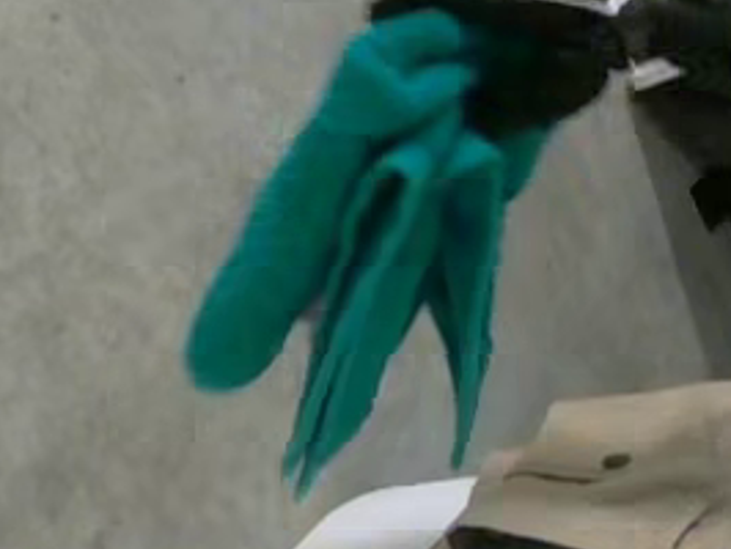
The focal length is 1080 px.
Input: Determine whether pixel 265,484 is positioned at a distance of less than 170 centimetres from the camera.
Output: Yep.
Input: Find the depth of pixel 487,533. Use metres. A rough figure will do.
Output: The depth is 0.57 metres.
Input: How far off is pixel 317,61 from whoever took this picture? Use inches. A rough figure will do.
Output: About 42 inches from the camera.
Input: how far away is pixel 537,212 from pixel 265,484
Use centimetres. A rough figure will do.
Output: About 61 centimetres, straight-line.
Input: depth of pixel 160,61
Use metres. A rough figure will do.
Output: Estimated at 0.90 metres.
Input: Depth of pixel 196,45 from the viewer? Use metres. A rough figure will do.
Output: Its depth is about 0.94 metres.
